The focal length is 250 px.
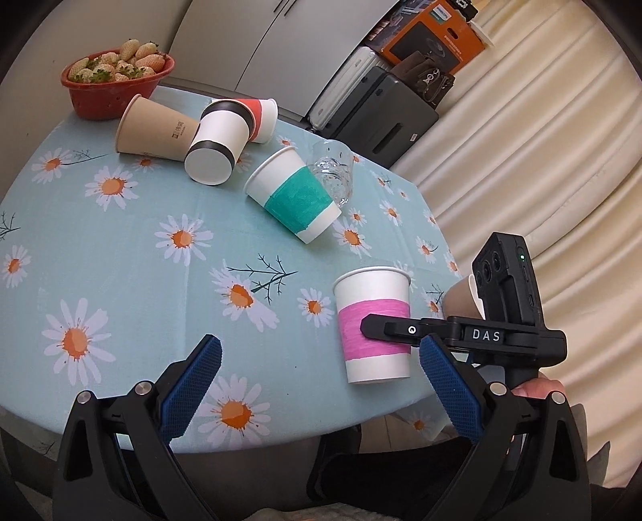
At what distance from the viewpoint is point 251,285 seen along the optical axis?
0.720 feet

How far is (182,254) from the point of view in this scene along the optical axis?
0.636ft

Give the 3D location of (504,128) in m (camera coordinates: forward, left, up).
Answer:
(0.755, -0.823, 0.631)

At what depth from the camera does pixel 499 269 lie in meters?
0.169

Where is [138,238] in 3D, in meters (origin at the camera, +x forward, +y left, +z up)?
(0.173, 0.162, 0.026)

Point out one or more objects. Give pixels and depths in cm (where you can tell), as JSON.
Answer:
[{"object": "red strawberry bowl", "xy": [116, 84]}, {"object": "teal-banded cup", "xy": [297, 200], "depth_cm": 24.0}, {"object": "red cup", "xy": [261, 116], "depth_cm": 28.3}, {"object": "tan cup", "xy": [153, 128], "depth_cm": 17.9}, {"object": "daisy tablecloth", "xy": [141, 261], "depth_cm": 16.7}, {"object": "clear glass", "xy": [333, 176]}]

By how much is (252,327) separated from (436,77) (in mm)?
1347

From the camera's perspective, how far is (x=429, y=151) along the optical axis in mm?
1116

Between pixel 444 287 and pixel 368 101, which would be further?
pixel 368 101

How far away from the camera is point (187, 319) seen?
17.0 centimetres

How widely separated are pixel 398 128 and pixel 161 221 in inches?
48.93

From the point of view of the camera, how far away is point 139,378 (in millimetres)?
126

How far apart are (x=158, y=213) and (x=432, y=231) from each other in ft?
1.793

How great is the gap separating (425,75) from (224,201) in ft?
4.020

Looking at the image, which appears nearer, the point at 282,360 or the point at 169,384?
the point at 169,384

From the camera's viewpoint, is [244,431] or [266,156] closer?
[244,431]

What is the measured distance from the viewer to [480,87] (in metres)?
0.810

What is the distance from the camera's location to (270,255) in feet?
0.819
